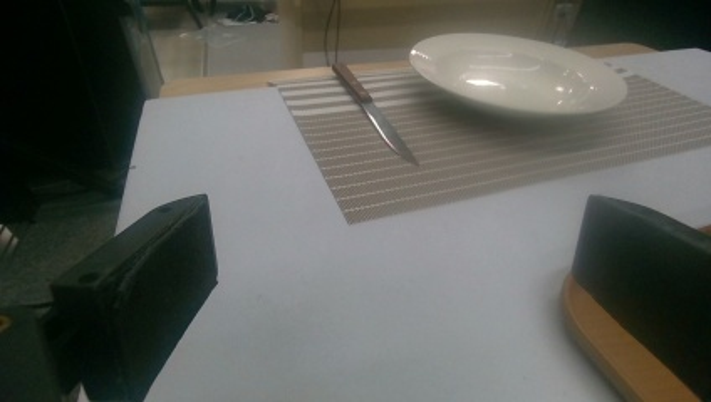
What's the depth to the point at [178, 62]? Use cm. 227.3 cm.
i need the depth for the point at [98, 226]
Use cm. 114.0 cm.
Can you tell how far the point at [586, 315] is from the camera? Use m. 0.185 m.
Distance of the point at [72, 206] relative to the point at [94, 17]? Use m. 0.601 m.
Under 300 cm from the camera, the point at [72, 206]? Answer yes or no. Yes.
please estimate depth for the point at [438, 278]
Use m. 0.206 m.
